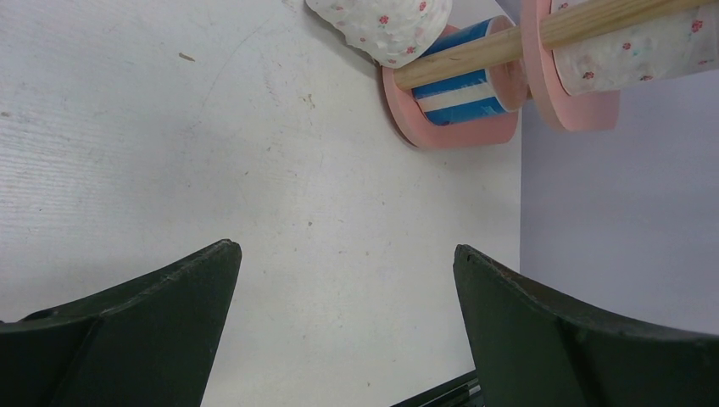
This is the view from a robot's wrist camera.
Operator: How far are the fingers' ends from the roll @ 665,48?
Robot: roughly 13.2 in
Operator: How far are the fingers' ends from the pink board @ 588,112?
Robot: roughly 16.7 in
